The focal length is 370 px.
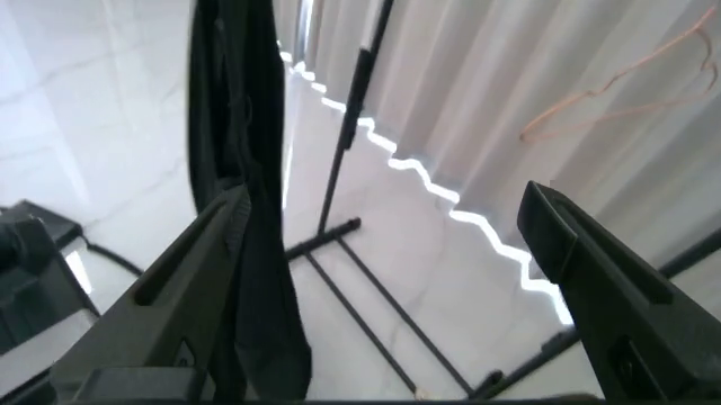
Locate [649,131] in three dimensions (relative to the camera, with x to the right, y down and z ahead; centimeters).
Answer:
(77.4, -18.9, 96.3)

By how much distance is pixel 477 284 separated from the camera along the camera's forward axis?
138.3 cm

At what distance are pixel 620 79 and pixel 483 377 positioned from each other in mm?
953

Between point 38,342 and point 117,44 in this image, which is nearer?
point 38,342

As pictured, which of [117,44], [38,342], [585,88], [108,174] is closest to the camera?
[38,342]

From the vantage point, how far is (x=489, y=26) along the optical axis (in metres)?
1.184

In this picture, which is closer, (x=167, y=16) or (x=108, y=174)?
(x=108, y=174)

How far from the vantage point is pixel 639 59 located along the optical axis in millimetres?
924

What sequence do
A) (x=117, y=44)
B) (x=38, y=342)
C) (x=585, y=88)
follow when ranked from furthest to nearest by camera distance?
(x=117, y=44) > (x=585, y=88) > (x=38, y=342)

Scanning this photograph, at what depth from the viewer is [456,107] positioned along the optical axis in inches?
54.70

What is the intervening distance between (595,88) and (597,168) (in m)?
0.239

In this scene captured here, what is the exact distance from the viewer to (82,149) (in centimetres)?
137.4

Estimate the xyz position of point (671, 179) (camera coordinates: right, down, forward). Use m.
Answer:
(0.833, -0.059, 0.961)

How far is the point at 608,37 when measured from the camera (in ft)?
3.144

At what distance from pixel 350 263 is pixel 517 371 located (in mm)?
664

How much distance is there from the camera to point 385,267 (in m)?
1.354

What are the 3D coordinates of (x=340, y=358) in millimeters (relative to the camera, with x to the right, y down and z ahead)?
(-56, 470, 1090)

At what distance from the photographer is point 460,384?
111.2 cm

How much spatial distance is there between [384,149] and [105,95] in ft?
4.185

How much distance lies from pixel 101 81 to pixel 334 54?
1.075 metres

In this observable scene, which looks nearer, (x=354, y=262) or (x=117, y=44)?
(x=354, y=262)

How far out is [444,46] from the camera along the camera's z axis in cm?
133.5

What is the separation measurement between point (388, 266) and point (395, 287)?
3.58 inches
